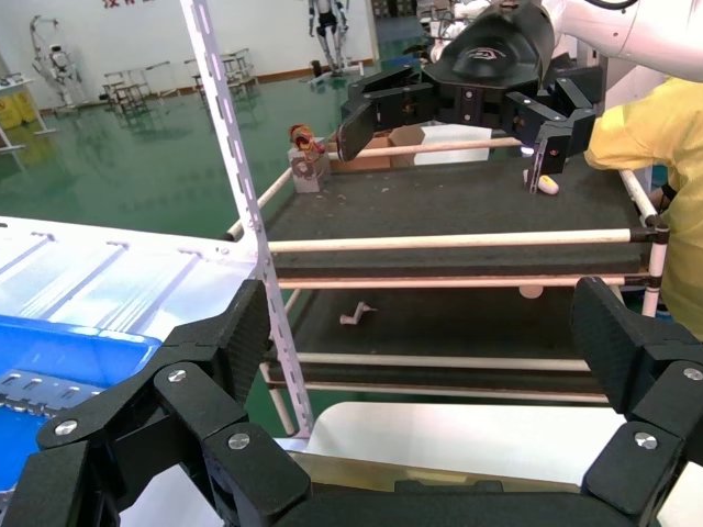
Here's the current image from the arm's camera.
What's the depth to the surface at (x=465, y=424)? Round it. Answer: 74 cm
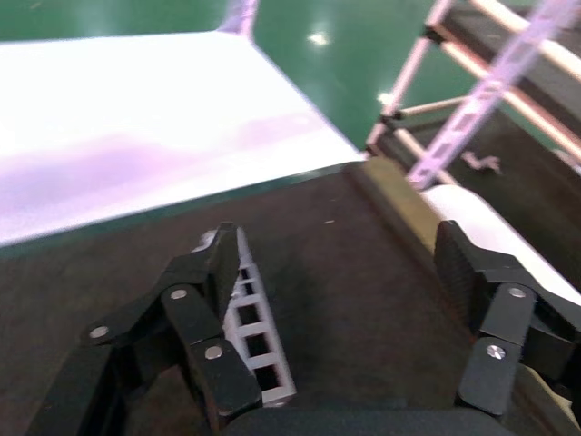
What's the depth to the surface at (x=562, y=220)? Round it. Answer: 112 cm
